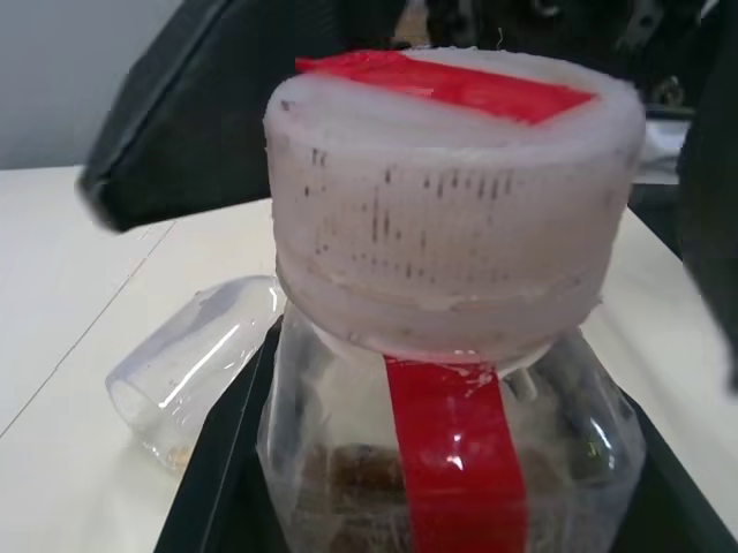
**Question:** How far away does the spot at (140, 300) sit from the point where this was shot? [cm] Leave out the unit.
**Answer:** 33.3

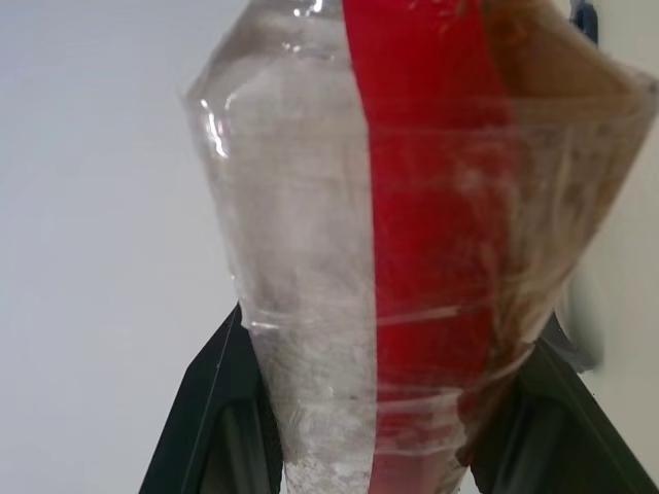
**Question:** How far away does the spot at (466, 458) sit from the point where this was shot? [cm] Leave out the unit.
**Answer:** 7.0

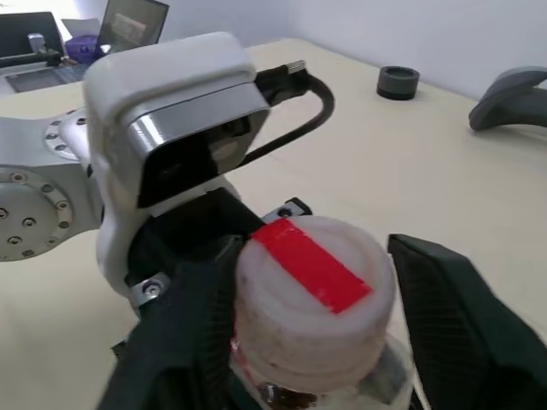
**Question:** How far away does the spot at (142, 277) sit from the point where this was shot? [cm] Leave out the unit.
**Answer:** 15.3

